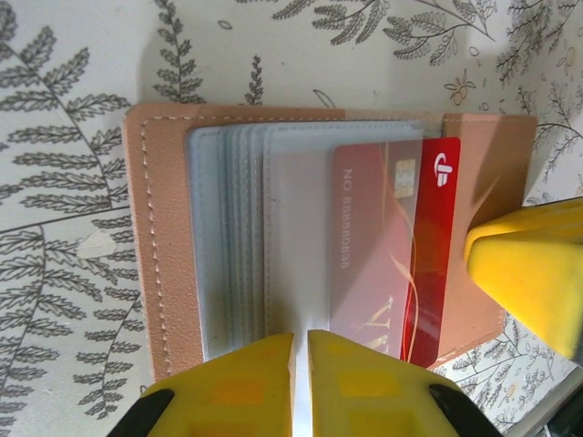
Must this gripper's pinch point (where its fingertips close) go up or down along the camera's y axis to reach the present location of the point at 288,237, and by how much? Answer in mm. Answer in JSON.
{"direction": "up", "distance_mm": 30}

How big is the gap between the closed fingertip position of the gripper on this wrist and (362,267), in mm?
28

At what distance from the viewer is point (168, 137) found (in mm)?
76

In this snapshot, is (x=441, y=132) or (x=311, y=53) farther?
(x=441, y=132)

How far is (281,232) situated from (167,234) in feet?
0.086

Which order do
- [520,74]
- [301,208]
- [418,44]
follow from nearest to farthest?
[301,208] < [418,44] < [520,74]

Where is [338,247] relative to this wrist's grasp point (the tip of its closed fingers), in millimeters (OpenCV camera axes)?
(10, -27, 1)

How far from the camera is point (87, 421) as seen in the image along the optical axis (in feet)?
0.272

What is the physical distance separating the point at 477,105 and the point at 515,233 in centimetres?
5.8

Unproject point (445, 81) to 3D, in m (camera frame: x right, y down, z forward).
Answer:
(0.055, -0.050, 0.129)

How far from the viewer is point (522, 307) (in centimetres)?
11.0

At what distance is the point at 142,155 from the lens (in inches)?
2.95

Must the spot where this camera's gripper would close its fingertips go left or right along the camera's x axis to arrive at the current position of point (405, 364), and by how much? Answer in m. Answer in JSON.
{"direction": "right", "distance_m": 0.021}

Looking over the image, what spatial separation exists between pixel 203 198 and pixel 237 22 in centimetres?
4.2

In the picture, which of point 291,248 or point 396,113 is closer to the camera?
point 291,248

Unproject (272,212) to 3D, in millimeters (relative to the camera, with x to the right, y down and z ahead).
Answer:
(-5, -1, 82)

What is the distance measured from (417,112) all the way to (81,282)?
0.373ft

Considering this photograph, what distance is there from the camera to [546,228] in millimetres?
113

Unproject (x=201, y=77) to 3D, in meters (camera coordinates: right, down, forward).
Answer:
(-0.021, -0.032, 0.081)

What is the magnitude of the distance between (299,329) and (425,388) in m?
0.039

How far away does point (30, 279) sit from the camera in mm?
71

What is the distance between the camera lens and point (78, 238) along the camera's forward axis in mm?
74

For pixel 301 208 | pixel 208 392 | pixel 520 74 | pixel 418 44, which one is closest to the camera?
pixel 208 392

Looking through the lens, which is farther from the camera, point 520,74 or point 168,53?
point 520,74

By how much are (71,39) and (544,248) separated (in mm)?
128

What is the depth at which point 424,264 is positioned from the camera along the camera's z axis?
12.1 centimetres

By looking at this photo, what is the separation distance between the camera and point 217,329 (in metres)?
0.088
